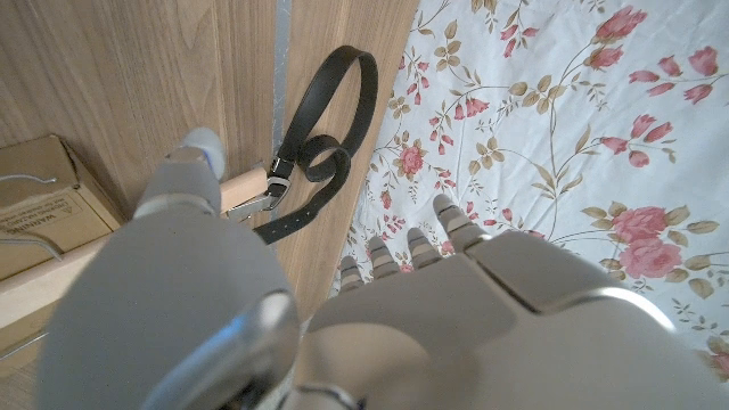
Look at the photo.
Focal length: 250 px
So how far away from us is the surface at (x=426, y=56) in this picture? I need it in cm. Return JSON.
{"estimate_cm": 46.9}
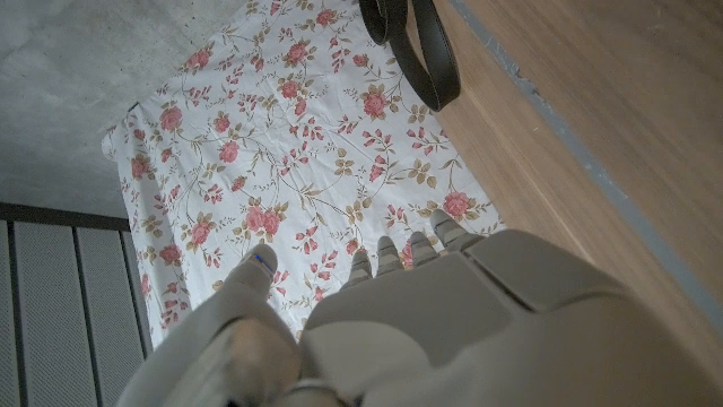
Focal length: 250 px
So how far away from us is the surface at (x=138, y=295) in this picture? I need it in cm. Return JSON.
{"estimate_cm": 137.4}
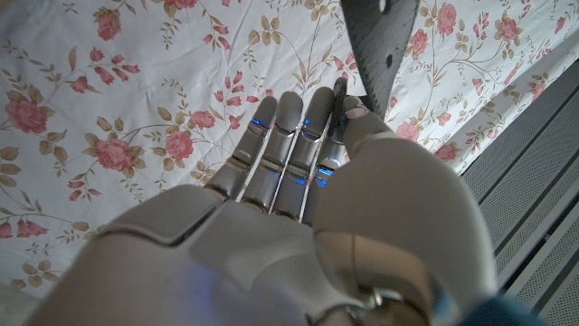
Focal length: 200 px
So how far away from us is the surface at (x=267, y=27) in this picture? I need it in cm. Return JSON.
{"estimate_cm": 39.1}
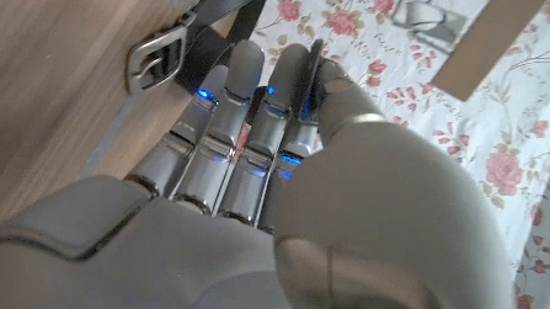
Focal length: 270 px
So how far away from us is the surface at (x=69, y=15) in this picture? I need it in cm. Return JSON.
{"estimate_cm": 13.7}
